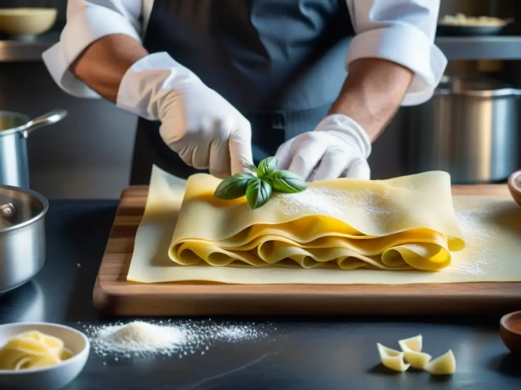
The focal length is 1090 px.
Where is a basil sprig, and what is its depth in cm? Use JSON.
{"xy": [259, 184], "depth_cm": 121.4}
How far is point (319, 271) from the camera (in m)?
1.149
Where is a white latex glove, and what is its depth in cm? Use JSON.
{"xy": [187, 115], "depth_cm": 138.4}
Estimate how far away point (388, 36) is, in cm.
156.8
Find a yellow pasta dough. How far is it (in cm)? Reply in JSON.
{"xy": [323, 225], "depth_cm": 117.6}
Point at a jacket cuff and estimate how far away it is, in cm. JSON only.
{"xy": [403, 55], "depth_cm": 156.7}
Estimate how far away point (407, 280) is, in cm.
112.5
